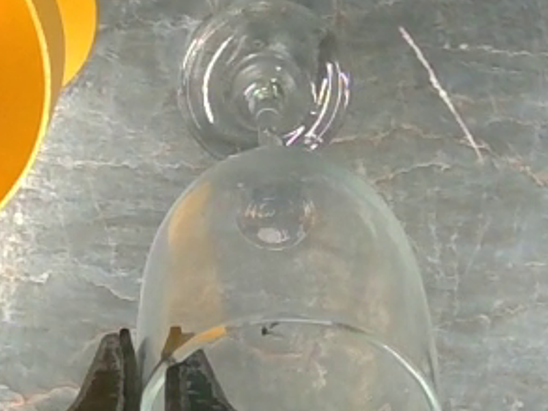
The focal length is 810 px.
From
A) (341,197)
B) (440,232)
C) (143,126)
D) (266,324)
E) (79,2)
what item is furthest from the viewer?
(440,232)

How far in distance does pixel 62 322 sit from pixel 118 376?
25.7 centimetres

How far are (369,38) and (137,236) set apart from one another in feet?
0.422

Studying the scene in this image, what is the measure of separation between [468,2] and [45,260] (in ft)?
0.684

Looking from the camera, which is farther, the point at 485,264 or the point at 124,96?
the point at 485,264

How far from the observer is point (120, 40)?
0.330 meters

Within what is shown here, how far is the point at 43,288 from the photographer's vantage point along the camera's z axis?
1.173 ft

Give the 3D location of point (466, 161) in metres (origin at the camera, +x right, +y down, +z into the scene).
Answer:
(0.081, -0.018, 0.365)

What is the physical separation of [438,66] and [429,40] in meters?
0.012

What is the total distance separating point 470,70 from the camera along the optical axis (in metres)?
0.353

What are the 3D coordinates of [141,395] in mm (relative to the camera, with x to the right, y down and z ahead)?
(-19, 27, 114)

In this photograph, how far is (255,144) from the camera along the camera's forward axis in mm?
350

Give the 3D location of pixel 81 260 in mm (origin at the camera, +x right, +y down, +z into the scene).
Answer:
(-87, 25, 356)

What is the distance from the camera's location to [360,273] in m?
0.141

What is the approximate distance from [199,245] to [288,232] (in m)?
0.016

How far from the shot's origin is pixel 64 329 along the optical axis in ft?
1.197

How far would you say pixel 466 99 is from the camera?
0.357m

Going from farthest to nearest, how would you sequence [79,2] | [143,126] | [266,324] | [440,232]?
1. [440,232]
2. [143,126]
3. [79,2]
4. [266,324]

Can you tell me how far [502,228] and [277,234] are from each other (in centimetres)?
25.4

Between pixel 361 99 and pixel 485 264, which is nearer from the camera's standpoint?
pixel 361 99

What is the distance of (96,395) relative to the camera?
11.1 centimetres

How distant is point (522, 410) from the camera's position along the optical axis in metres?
0.408
